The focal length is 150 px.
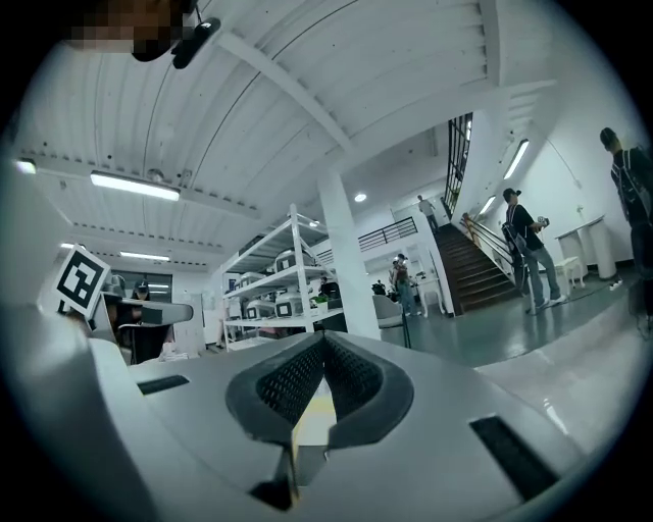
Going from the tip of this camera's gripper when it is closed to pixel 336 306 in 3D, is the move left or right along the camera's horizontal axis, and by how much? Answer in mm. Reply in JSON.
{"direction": "right", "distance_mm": 100}

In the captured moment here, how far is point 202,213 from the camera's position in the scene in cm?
221.2

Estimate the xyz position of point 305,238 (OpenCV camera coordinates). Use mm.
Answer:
(-245, -213, 1696)

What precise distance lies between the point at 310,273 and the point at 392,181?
6.198 metres

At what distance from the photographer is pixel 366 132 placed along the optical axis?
4.779 ft

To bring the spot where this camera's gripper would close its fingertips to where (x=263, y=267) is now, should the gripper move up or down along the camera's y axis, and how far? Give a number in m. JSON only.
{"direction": "down", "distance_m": 0.120}

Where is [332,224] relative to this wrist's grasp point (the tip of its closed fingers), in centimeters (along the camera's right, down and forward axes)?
(5.5, -39.3, 148.5)

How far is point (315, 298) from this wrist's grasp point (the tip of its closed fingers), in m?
1.331

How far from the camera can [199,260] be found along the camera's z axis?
3950 millimetres

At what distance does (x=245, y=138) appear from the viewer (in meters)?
1.288

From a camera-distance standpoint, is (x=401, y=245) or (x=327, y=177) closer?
(x=327, y=177)

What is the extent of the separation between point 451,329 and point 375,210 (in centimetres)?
616.8

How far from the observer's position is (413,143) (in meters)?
4.314

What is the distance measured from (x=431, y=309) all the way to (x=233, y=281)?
6.262m

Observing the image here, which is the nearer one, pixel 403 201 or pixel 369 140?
pixel 369 140

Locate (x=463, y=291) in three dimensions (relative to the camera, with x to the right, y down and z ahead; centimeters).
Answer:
(271.3, 67.8, 244.7)

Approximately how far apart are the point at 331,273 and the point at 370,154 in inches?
55.85

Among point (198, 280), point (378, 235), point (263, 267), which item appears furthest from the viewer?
point (378, 235)

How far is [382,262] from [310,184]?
550.9 cm

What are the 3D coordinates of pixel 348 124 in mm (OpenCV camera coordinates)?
(230, -1461, 1384)

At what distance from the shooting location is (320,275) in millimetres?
1710

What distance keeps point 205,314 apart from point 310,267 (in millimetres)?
4873

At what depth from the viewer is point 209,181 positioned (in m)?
1.678

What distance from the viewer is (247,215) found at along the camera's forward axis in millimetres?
2370

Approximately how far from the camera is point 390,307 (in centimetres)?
155.3

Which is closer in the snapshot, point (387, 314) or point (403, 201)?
point (387, 314)

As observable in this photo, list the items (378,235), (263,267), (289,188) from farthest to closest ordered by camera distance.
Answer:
(378,235) > (263,267) > (289,188)
